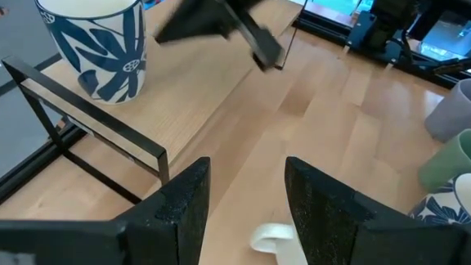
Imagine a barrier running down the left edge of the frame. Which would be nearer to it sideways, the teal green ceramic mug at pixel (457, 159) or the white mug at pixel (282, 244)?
the white mug
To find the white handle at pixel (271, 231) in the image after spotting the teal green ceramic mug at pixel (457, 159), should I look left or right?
left
